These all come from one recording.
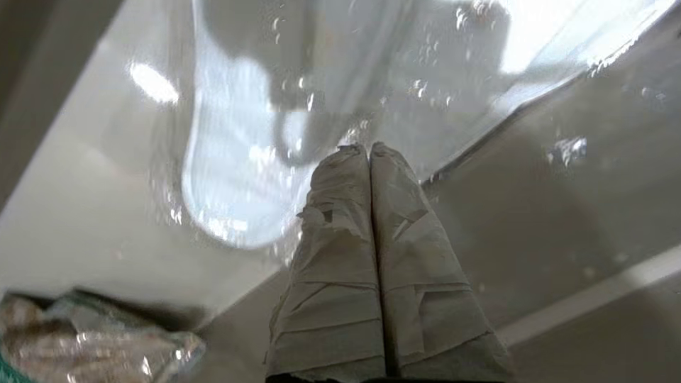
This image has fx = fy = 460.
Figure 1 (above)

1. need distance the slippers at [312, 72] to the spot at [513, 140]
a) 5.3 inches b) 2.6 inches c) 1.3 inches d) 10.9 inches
a) 5.3 inches
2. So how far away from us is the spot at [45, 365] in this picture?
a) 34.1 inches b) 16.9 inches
b) 16.9 inches
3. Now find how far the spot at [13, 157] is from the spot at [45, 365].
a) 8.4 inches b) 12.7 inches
a) 8.4 inches
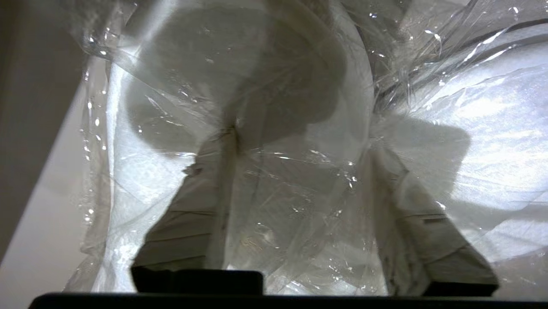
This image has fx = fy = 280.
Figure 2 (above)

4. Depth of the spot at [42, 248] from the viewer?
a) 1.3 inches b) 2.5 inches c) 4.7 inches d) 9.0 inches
d) 9.0 inches
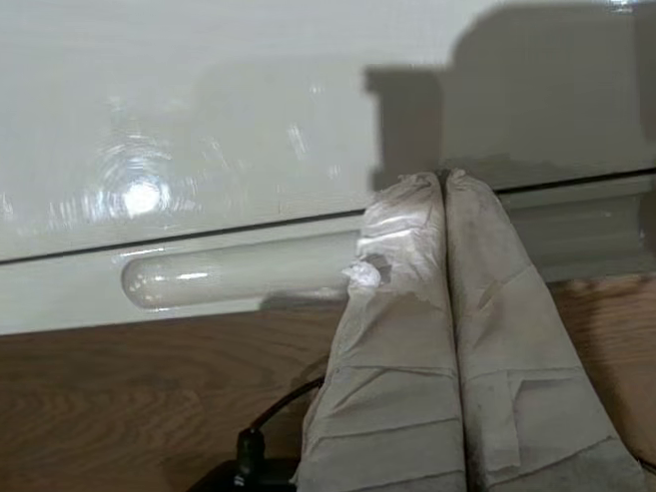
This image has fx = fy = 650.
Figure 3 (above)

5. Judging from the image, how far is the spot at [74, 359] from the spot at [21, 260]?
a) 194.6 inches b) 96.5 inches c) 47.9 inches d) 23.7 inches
d) 23.7 inches
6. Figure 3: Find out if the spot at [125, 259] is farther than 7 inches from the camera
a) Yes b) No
a) Yes
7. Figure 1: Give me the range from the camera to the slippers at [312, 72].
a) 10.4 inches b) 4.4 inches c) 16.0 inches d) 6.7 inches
a) 10.4 inches
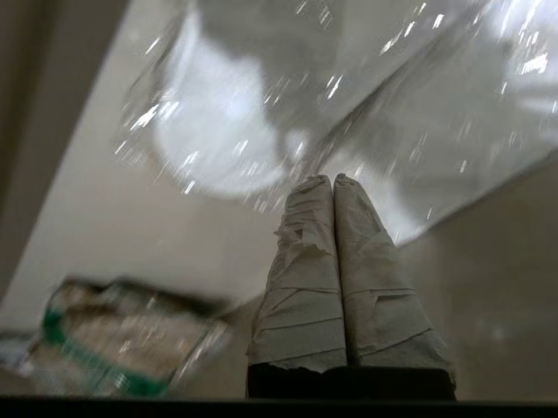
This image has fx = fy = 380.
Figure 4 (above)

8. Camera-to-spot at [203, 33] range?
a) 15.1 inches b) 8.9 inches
b) 8.9 inches
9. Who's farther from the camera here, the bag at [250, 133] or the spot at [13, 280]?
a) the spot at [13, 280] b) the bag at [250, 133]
a) the spot at [13, 280]
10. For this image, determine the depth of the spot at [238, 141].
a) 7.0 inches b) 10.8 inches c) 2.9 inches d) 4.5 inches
b) 10.8 inches
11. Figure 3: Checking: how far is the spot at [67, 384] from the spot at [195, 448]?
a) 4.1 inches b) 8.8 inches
b) 8.8 inches
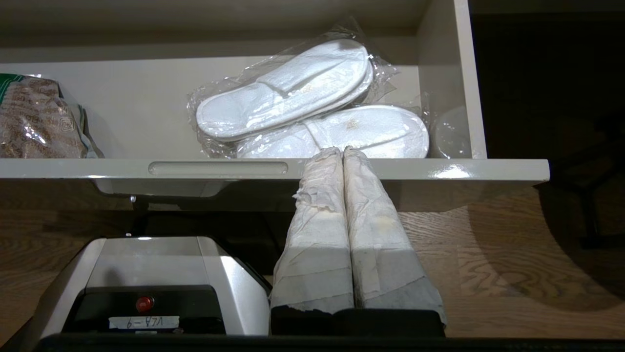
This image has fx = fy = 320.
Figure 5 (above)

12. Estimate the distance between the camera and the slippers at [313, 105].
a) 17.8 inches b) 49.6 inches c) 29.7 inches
a) 17.8 inches
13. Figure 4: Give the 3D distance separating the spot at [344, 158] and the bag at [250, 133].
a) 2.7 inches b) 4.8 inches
a) 2.7 inches
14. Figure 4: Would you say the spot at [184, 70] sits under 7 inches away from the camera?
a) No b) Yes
a) No
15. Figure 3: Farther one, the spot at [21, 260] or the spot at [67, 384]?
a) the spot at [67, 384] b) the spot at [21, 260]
a) the spot at [67, 384]
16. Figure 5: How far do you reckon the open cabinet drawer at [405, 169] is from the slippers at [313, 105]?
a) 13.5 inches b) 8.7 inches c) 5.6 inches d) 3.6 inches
b) 8.7 inches
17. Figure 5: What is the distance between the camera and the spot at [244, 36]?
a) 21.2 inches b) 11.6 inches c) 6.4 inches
a) 21.2 inches
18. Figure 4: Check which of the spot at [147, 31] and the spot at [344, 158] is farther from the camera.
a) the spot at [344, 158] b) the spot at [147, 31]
a) the spot at [344, 158]
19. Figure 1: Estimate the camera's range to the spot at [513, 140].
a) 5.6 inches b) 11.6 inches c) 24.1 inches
b) 11.6 inches
